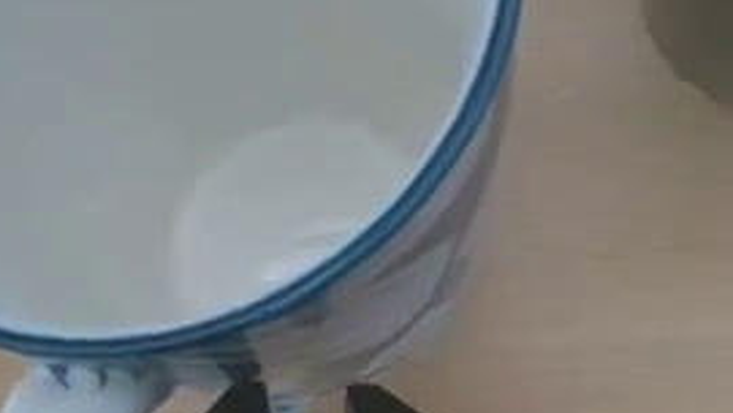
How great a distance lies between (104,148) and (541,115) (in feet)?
0.323

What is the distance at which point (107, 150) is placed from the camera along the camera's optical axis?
0.472 feet

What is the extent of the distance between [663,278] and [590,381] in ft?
0.083

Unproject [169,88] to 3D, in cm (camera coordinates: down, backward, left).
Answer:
(-2.0, -14.8, 3.4)

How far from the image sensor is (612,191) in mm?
191

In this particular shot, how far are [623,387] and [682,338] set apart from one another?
0.015 metres

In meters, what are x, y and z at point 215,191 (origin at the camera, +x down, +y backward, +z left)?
(-0.003, -0.156, 0.027)

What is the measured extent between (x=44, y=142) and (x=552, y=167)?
0.355ft

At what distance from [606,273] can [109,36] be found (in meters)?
0.108

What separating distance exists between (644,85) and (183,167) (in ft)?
0.334

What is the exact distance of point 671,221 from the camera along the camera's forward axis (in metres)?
0.188

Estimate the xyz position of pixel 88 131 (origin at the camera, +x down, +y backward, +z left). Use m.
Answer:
(-0.012, -0.140, 0.045)

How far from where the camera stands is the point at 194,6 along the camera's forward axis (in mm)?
140

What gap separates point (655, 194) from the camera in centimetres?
19.0

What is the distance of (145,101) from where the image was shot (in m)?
0.147

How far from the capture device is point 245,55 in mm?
147

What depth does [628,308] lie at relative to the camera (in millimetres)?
183

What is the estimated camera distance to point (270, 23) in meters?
0.142
